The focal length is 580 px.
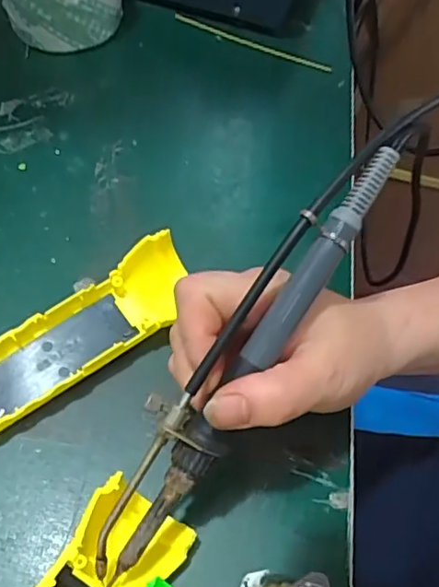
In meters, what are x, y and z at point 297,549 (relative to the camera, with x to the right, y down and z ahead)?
(0.038, 0.126, 0.275)

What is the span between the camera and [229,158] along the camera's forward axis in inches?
16.32

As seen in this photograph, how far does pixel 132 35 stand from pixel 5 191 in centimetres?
18.0

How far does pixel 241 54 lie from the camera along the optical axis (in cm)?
48.2

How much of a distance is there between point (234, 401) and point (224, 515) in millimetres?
91

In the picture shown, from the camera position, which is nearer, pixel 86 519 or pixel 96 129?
pixel 86 519

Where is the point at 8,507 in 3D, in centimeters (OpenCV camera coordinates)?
(-10.6, 10.7, 26.9)

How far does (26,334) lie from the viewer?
306 millimetres

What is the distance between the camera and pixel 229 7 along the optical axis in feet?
1.571

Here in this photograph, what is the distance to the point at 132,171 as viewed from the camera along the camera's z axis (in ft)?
1.300

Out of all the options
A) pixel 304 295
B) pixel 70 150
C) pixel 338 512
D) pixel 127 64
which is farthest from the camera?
pixel 127 64

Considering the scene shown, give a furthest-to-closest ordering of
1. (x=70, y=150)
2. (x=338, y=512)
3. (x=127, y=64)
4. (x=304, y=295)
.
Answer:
(x=127, y=64) → (x=70, y=150) → (x=338, y=512) → (x=304, y=295)

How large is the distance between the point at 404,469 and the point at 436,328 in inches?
6.70

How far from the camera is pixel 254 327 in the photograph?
0.773 ft

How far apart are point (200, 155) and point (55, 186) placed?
0.330 ft

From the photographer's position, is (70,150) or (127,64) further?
(127,64)

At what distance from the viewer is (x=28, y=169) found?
394 millimetres

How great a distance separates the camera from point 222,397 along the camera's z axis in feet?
0.719

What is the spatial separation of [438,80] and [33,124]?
1.410ft

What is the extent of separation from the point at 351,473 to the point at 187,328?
129 mm

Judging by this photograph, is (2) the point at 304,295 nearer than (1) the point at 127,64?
Yes

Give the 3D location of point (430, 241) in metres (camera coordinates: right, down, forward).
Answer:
(0.262, -0.059, 0.785)

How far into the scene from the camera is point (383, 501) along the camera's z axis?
40.9 cm
